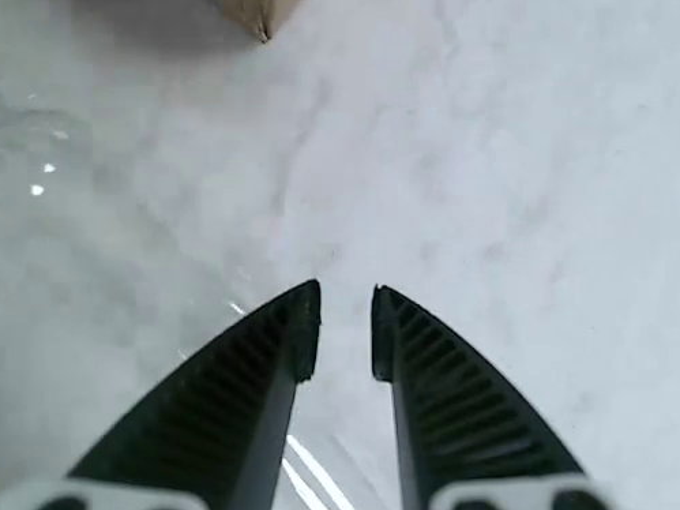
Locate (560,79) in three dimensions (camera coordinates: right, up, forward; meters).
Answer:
(0.079, 0.062, 0.215)

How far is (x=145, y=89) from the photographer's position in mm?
199

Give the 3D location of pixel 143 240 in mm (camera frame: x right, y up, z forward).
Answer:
(-64, 5, 204)

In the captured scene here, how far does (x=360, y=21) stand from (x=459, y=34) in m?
0.035

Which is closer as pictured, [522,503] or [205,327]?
[522,503]

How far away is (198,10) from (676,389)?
22.0cm

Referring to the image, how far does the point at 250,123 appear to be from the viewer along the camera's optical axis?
204mm

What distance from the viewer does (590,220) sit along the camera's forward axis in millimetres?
221

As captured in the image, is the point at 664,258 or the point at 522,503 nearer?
the point at 522,503

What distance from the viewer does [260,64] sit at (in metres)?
0.202

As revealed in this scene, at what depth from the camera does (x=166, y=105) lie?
0.200 meters

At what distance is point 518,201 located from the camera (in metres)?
0.217

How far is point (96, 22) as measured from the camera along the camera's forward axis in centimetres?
19.5

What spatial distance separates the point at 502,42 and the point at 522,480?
168 millimetres

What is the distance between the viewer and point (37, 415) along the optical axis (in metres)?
0.205

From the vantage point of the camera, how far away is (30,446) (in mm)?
206

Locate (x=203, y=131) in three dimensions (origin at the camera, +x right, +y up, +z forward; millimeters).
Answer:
(-44, 40, 202)

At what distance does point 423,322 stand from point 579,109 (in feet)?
0.435

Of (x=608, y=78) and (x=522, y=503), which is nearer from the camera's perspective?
(x=522, y=503)

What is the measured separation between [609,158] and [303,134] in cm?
11.2

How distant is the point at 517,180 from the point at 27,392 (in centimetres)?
17.8
